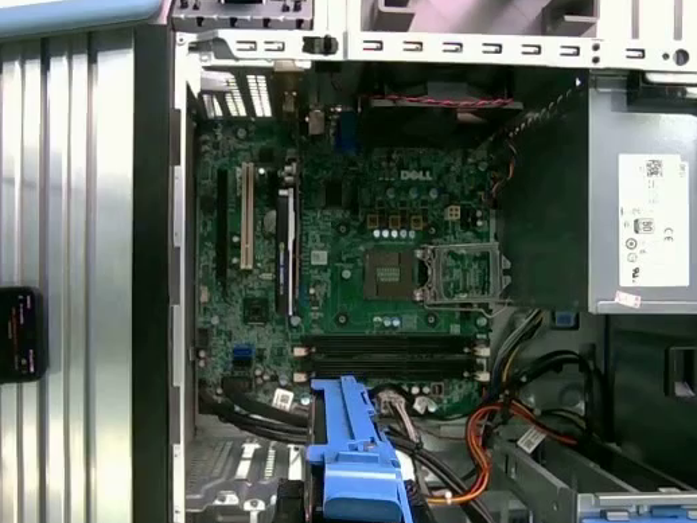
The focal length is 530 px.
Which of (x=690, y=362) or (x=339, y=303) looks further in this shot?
(x=339, y=303)

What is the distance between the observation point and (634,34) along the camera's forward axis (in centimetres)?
49.5

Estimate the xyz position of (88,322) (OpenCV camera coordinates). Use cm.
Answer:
(-22.3, 5.2, 44.0)

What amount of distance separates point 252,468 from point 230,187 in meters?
0.221

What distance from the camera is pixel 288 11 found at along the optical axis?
33.5 cm

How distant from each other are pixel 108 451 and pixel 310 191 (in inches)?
11.06

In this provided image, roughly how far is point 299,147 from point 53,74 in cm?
22.1

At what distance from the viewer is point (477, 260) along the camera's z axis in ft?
1.491

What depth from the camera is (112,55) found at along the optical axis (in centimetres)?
45.2

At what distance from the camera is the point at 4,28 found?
41.8 cm

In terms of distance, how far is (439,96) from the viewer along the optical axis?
30.9 cm

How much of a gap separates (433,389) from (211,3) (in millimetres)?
326

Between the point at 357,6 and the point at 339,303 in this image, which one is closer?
the point at 339,303

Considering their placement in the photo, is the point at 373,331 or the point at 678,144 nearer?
the point at 678,144

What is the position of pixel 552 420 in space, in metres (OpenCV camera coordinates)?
(0.172, 0.135, 0.452)

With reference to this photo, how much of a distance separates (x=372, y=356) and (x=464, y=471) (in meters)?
0.128

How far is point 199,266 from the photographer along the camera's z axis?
17.06 inches

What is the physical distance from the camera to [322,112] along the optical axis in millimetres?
421

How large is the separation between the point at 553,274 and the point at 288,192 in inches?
7.41

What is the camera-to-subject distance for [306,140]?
447 mm

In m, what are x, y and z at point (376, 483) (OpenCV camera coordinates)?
(0.006, 0.052, 0.122)

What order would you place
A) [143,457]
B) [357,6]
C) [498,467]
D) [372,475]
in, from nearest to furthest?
[372,475]
[143,457]
[498,467]
[357,6]

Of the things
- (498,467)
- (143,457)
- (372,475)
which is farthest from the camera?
(498,467)
